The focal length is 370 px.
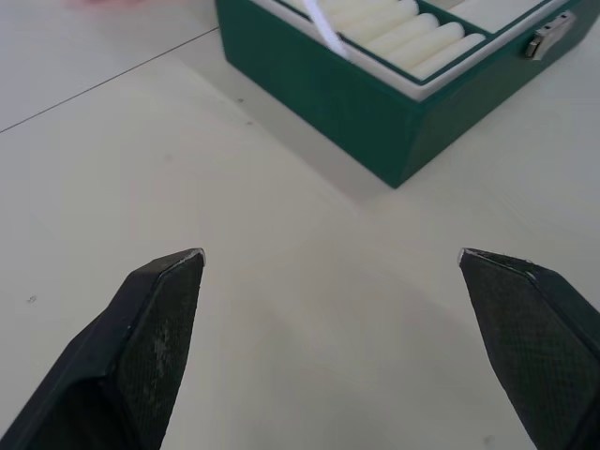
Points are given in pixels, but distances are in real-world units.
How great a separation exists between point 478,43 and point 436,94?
0.042 meters

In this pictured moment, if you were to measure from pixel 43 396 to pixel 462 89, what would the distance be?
0.203m

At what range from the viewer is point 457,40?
0.195 metres

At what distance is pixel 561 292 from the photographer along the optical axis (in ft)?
0.224

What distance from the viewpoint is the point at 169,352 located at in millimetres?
74

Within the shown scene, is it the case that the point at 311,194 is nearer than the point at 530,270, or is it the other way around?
the point at 530,270

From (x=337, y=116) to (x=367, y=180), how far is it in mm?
40

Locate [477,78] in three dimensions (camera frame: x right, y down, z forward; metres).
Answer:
(0.093, -0.075, 0.191)

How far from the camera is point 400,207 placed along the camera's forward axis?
0.202m

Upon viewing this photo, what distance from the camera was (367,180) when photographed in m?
0.214

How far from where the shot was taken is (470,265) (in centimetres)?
9.6

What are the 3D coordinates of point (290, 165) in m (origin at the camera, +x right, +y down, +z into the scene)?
(-0.006, -0.034, 0.222)

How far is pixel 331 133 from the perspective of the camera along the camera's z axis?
0.225m

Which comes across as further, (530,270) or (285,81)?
(285,81)

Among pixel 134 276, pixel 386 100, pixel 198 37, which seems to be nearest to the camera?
pixel 134 276

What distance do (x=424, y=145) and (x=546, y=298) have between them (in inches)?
5.69

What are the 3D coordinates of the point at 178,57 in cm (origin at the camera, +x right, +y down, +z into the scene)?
(-9.3, -12.7, 28.3)

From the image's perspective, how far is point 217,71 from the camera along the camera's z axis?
0.272m

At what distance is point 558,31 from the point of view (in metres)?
0.210

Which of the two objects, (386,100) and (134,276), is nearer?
(134,276)

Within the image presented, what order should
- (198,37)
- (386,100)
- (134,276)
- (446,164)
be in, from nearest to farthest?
1. (134,276)
2. (386,100)
3. (446,164)
4. (198,37)

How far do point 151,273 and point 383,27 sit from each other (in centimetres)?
18.8

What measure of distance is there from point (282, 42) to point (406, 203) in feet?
0.380
